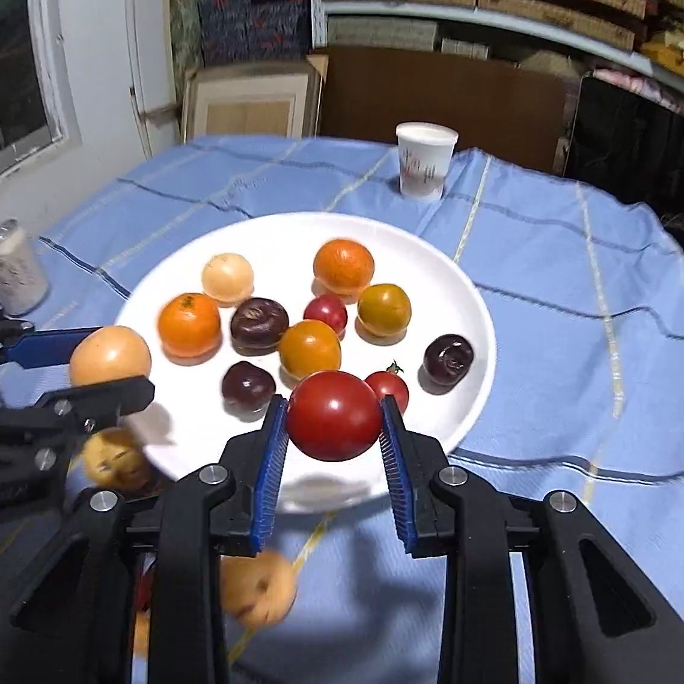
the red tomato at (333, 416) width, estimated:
3 cm
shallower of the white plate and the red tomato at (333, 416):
The red tomato
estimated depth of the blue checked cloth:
20 cm
